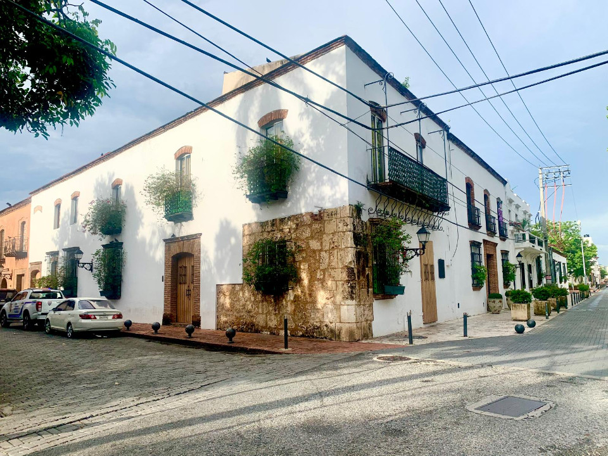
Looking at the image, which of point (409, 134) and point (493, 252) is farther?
point (493, 252)

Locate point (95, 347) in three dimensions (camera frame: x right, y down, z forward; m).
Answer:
(-5.57, 3.20, 11.40)

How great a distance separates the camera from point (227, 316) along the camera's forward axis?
14.1m

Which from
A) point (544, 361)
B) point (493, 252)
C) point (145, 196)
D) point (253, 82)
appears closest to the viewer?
point (544, 361)

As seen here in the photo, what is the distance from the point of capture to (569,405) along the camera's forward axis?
5.32 m

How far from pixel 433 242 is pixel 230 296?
768 cm

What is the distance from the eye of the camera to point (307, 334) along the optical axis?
11.8 metres

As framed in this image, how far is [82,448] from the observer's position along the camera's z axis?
4.37 m

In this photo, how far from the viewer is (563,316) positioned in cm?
1759

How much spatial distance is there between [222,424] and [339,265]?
6837mm

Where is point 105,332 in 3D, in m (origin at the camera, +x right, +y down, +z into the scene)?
(-6.79, 3.58, 14.55)

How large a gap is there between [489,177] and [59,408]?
23679mm

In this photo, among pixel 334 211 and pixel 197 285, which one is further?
pixel 197 285

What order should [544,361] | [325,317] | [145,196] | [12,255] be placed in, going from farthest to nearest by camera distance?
[12,255]
[145,196]
[325,317]
[544,361]

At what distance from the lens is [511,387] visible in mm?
6227

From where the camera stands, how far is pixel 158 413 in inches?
217

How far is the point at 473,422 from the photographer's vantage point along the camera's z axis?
4691 millimetres

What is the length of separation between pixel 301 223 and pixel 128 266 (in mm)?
9831

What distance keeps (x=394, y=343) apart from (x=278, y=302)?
3.68m

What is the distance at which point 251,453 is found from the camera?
4020 millimetres

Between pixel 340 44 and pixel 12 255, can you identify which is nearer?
pixel 340 44

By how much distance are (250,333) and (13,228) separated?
82.3 ft

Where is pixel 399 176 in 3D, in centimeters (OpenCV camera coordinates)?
(289, -156, 1282)
